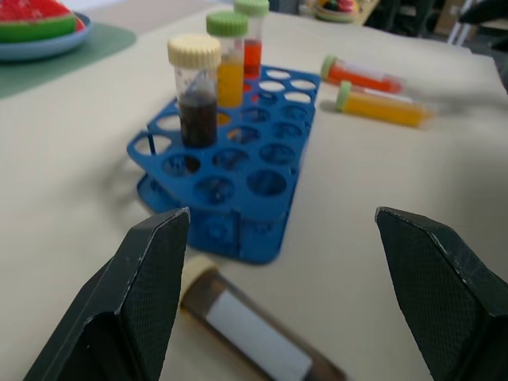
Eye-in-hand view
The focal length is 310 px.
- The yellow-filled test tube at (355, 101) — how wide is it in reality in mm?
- about 33 mm
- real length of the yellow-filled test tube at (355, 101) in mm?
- about 110 mm
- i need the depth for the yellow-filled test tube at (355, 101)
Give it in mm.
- about 376 mm
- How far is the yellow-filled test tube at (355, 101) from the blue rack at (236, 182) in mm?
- about 237 mm
